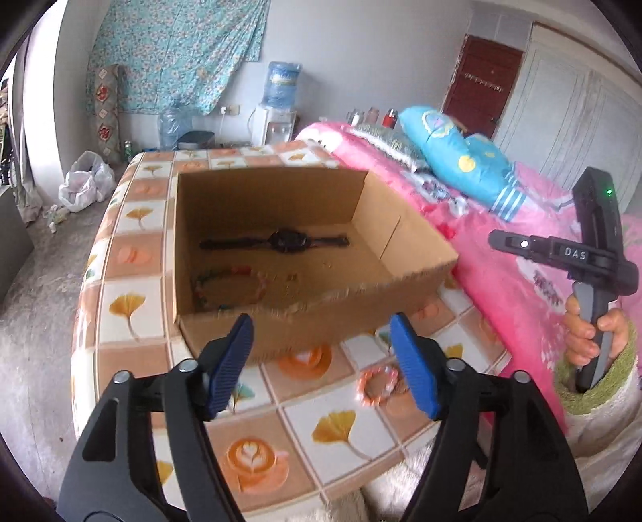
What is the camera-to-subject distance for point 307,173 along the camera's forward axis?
36.0 centimetres

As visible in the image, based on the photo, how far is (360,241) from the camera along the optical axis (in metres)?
0.44

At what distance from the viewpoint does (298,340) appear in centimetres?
23.0

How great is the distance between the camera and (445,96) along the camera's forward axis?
8.172 feet

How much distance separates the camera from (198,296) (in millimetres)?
274

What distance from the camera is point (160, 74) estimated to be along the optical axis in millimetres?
1131

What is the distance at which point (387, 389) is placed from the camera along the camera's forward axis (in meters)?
0.25

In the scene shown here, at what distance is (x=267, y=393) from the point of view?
219mm

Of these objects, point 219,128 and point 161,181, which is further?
point 219,128

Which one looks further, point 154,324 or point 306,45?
point 306,45

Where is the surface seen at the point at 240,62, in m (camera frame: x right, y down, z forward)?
(-0.631, -1.499, 1.393)

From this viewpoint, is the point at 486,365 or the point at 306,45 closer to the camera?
the point at 486,365

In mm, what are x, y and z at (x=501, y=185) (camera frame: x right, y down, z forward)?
(537, -213, 577)

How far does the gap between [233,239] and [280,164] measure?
0.34m

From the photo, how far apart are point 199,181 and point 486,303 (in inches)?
19.86

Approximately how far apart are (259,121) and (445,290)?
6.364 ft

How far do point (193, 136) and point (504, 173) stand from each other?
188.1 centimetres

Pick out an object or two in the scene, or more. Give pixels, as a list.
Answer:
- pink bracelet (376, 386)
